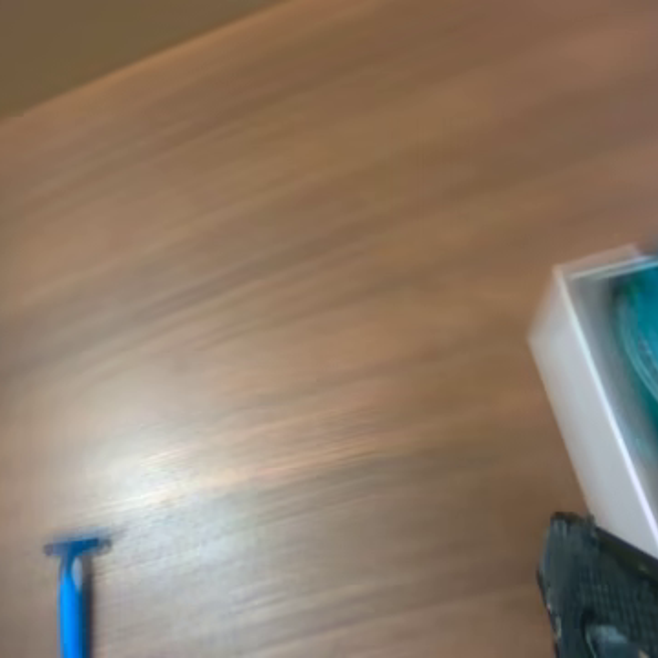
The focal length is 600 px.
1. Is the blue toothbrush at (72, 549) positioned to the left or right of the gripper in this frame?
From the hand's current position, the blue toothbrush at (72, 549) is to the left.
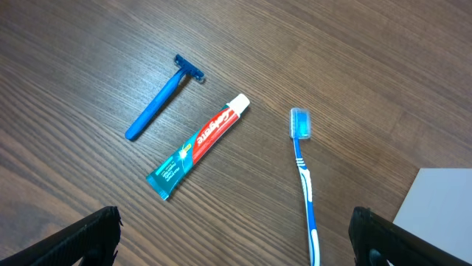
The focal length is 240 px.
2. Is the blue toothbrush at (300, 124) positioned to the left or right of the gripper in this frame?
From the hand's current position, the blue toothbrush at (300, 124) is to the right.
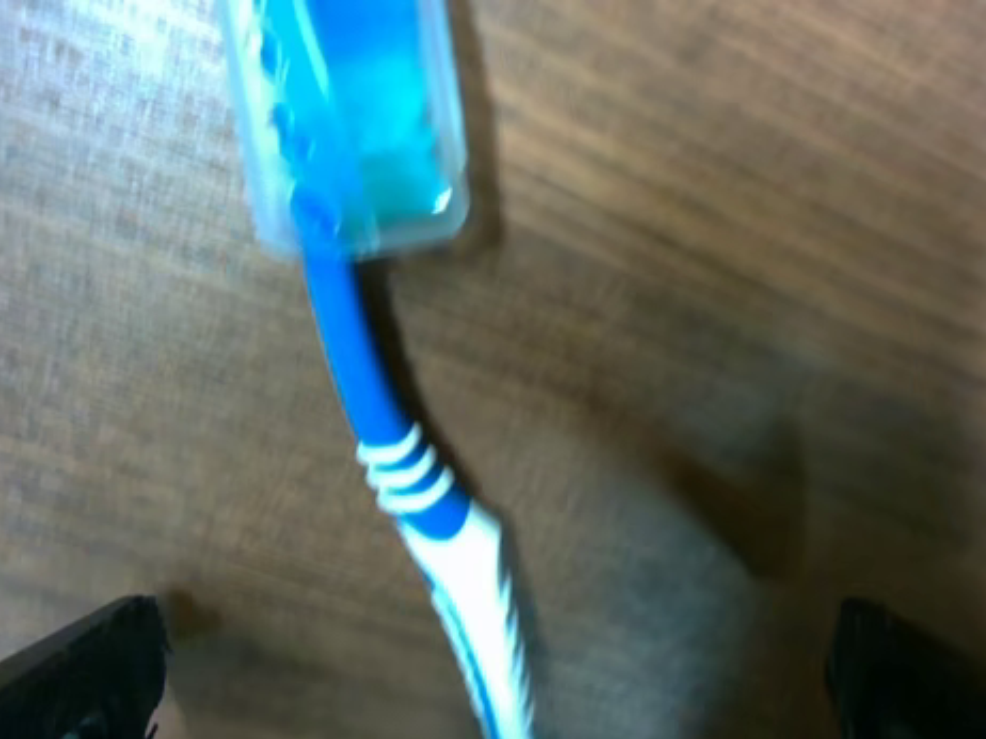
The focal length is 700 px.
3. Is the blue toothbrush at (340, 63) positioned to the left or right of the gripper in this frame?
From the hand's current position, the blue toothbrush at (340, 63) is to the left.
